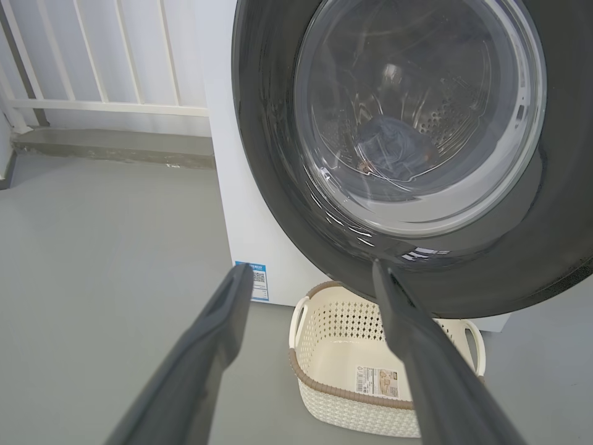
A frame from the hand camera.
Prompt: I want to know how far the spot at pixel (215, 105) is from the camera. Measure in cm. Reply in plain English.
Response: The camera is 45.4 centimetres from the spot at pixel (215, 105).

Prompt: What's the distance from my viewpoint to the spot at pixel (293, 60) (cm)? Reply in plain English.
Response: The spot at pixel (293, 60) sits about 40.4 centimetres away.

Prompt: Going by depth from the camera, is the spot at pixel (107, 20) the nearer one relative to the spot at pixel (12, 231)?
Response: No

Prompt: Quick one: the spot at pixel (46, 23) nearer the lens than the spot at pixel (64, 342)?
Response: No

